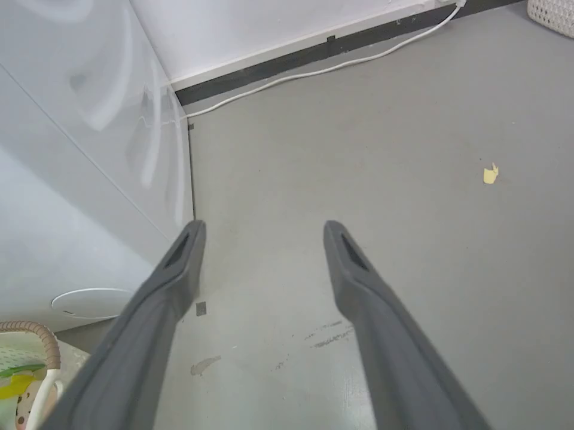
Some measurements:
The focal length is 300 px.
Of point (506, 211) and the basket at (25, 326), which lies nearer to the camera? Answer in a sentence.

The basket at (25, 326) is nearer the lens.

Which is the more faraway one, point (84, 272) or point (570, 29)? Tell me briefly.

point (570, 29)

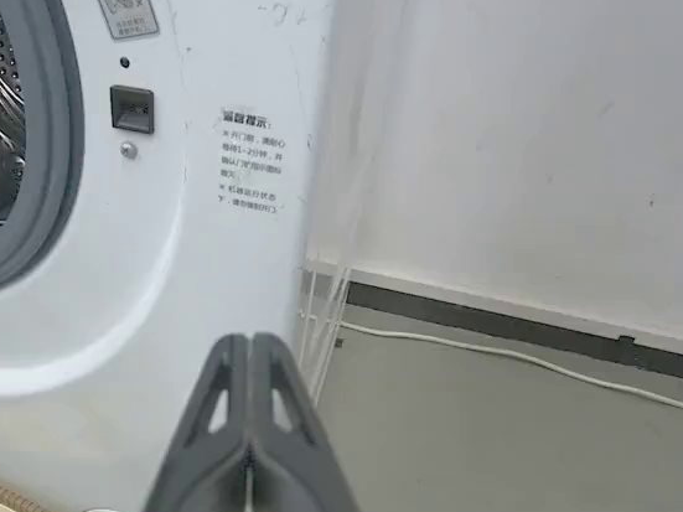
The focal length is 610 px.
Of point (148, 124) and point (609, 210), which lies nearer to the camera? Answer in a sentence.

Point (148, 124) is nearer the lens.

Which is the more faraway one, point (641, 62) or point (538, 371)? Tell me briefly.

point (538, 371)

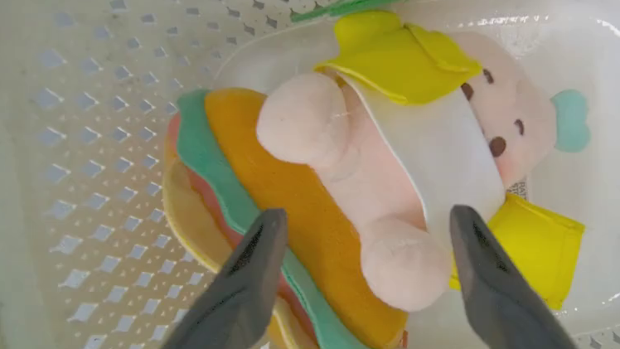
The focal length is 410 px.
Which is the more faraway one, point (135, 121) or the plush laundry at (383, 155)? Tell me briefly.

point (135, 121)

